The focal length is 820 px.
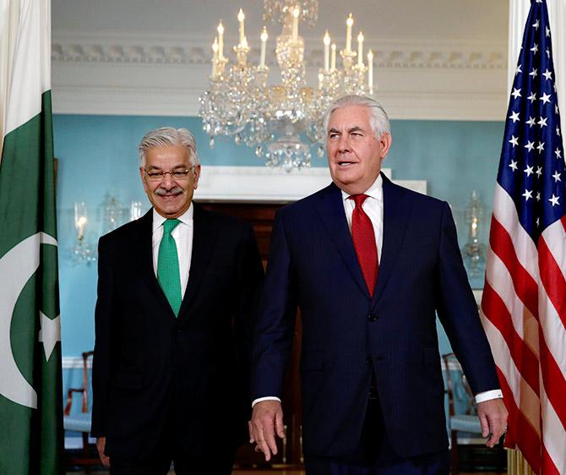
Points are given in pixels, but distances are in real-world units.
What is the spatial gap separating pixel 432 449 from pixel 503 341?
795 mm

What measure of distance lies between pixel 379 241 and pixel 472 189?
15.7 feet

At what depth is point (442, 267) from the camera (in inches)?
105

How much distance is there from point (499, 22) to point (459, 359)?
4650mm

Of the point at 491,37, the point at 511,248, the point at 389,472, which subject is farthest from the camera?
the point at 491,37

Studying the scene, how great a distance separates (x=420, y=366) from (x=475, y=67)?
5.29 m

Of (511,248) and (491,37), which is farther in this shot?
(491,37)

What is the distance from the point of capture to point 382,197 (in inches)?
110

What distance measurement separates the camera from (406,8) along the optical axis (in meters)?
6.33

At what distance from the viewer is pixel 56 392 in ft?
9.54

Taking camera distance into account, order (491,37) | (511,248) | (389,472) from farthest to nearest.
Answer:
(491,37), (511,248), (389,472)

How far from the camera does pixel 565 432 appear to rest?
2928 millimetres

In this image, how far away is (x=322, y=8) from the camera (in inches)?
250

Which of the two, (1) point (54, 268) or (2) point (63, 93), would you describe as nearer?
(1) point (54, 268)

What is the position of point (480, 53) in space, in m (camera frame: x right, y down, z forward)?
(1.73, -1.62, 7.21)

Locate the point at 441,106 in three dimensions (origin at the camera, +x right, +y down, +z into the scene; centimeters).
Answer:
(143, -118, 738)

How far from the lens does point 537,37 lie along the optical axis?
3277mm

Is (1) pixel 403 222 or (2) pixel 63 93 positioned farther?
(2) pixel 63 93

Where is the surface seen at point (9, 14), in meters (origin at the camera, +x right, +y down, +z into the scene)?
(-1.02, -0.83, 3.06)

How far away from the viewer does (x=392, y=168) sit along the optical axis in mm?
7340

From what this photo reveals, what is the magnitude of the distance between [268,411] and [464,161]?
17.2 feet

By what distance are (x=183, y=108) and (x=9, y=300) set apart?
15.4ft

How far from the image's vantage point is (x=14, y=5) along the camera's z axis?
3074 millimetres
